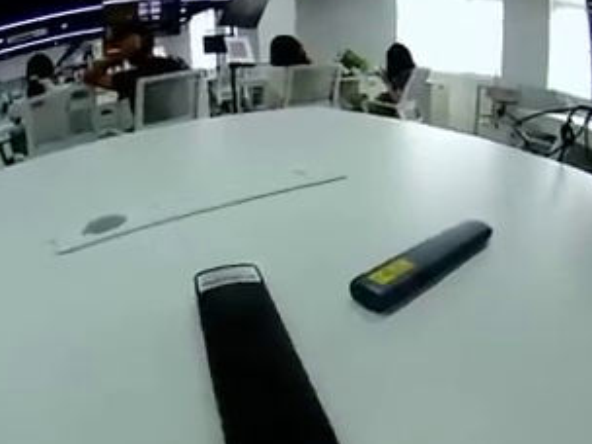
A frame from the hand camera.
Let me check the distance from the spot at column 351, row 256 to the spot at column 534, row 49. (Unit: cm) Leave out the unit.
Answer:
466.8
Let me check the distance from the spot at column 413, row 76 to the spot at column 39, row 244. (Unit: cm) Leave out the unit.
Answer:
295.2
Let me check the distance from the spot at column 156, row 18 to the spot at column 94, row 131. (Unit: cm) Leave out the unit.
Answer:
123.1
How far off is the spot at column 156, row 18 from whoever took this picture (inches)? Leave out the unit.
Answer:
111.6
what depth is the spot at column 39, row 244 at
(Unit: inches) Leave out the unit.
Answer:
11.9
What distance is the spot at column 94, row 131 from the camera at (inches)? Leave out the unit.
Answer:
88.2
